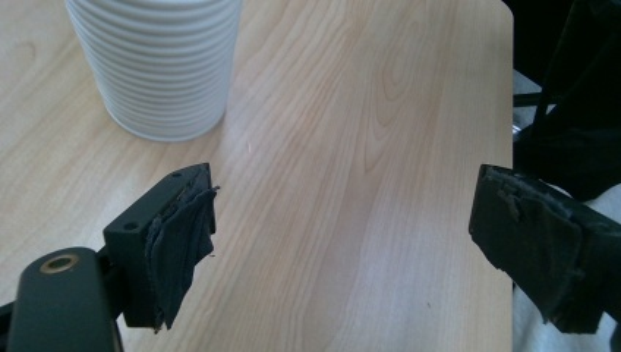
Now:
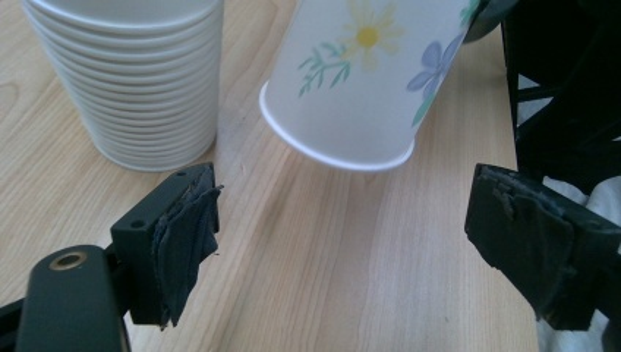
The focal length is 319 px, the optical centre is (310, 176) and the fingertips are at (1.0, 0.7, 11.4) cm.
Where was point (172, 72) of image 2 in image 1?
[190, 46]
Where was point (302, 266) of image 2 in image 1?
[298, 244]
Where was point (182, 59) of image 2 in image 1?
[201, 34]
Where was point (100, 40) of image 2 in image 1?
[124, 9]
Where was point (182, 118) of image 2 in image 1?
[195, 91]
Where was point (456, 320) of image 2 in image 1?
[438, 306]
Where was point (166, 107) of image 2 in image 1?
[180, 80]
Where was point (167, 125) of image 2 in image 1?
[180, 97]
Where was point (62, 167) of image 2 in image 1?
[75, 130]
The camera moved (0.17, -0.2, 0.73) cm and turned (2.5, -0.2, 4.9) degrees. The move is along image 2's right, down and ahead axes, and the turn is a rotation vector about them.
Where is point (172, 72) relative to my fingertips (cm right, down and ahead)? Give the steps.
In image 1: (190, 46)
Lens distortion: small
Without the rotation = (190, 46) rotated by (-2.5, 0.2, -4.9) degrees = (183, 73)
Parallax in x = 183 - 172 = 11 px
Pixels from centre = 183 - 310 = -127 px
Depth = (focal length × move right - pixels from centre × move ahead) / parallax = (319 × 0.17 - (-127) × 0.73) / 11 = (54.23 - (-92.71)) / 11 = 146.94 / 11 = 13.4 cm
Right of the camera = (x - centre x) × depth / focal length = (172 - 310) × 13.4 / 319 = -5.8 cm
Down from the camera = (y - centre y) × depth / focal length = (72 - 176) × 13.4 / 319 = -4.4 cm
From the fingertips = (right, down, depth) - fingertips = (-5.8, -4.4, 13.4) - (1.0, 0.7, 11.4) = (-6.8, -5.1, 2.0) cm
Would closing now pinch that exact spot? no
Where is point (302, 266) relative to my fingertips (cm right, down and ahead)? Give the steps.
In image 1: (298, 244)
Lens distortion: small
Without the rotation = (298, 244) rotated by (-2.5, 0.2, -4.9) degrees = (306, 259)
Parallax in y = 259 - 266 = -7 px, too small to triangulate
Depth by eye ≈ 17.7 cm
Right of the camera = (x - centre x) × depth / focal length = (302 - 310) × 17.7 / 319 = -0.4 cm
Down from the camera = (y - centre y) × depth / focal length = (266 - 176) × 17.7 / 319 = 5.0 cm
From the fingertips = (right, down, depth) - fingertips = (-0.4, 5.0, 17.7) - (1.0, 0.7, 11.4) = (-1.4, 4.3, 6.3) cm
Would closing now pinch that exact spot? no
